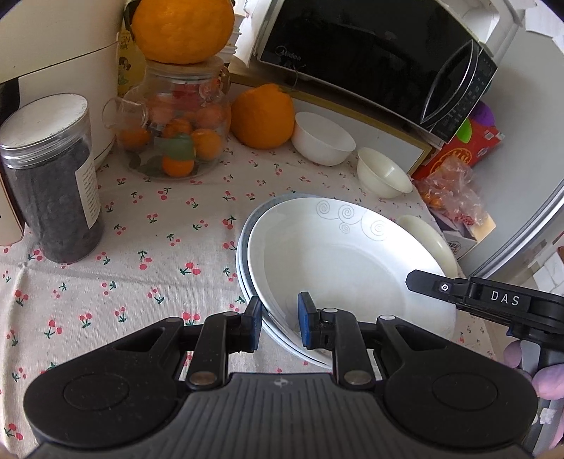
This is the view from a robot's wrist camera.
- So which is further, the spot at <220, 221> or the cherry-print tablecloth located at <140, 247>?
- The spot at <220, 221>.
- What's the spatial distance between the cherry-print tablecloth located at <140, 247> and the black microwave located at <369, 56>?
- About 40.9 cm.
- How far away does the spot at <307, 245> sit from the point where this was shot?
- About 21.1 cm.
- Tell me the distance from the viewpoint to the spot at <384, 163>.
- About 44.1 cm.
